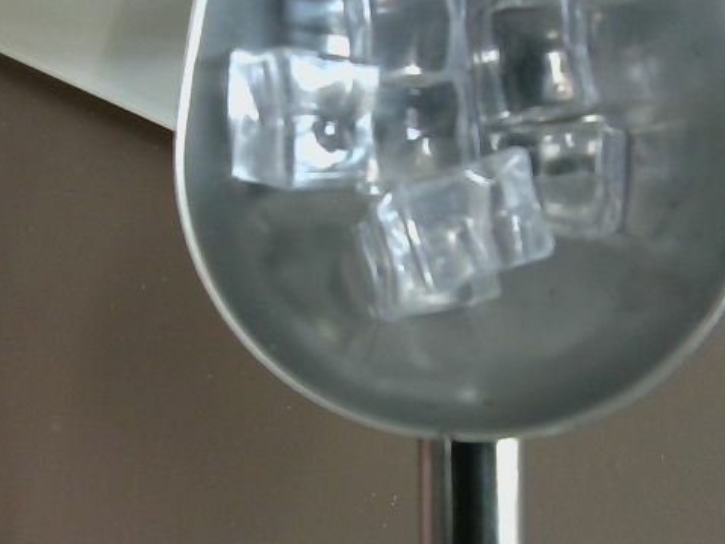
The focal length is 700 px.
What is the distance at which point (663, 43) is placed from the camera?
0.418ft

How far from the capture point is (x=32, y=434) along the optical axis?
33.0 cm

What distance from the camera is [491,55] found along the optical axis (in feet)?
0.444

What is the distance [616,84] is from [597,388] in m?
0.058

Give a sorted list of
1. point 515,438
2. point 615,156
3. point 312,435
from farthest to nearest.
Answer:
point 312,435 > point 615,156 > point 515,438

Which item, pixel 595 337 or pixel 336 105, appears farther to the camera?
pixel 336 105

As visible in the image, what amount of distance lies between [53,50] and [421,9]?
251 mm

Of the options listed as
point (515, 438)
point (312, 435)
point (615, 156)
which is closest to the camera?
point (515, 438)

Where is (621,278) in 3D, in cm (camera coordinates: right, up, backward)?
(4.2, -0.1, -11.1)

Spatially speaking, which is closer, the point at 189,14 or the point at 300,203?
the point at 300,203

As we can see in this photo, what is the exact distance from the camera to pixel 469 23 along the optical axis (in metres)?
0.138

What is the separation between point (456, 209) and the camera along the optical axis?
0.123 meters

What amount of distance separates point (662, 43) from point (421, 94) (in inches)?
1.80

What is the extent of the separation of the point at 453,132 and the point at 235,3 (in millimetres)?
51

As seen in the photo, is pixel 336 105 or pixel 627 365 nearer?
pixel 627 365

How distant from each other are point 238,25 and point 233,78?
0.012 meters

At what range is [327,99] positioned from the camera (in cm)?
13.6

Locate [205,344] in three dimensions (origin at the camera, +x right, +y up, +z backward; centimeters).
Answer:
(-7.2, -3.3, -32.6)

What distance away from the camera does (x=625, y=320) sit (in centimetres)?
10.6

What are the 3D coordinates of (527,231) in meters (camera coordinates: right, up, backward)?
(0.029, 0.007, -0.120)

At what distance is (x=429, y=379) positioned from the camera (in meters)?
0.107

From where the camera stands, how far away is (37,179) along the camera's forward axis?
334mm

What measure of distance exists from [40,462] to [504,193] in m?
0.288
